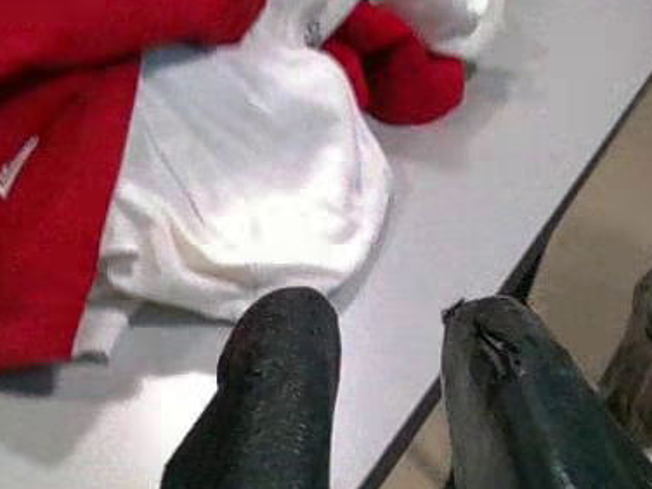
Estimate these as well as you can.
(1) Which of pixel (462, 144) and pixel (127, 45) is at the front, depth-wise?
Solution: Pixel (127, 45).
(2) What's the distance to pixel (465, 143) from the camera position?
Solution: 34.6 cm.
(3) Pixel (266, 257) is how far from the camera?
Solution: 21.0 cm.
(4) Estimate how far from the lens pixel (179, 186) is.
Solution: 21.0 cm.
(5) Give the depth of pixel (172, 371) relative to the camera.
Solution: 19.6 cm.
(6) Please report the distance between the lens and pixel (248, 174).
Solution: 22.6 cm.
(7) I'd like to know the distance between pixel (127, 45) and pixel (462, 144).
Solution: 17.9 cm.
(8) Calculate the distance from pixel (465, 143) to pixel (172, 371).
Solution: 20.5 cm.
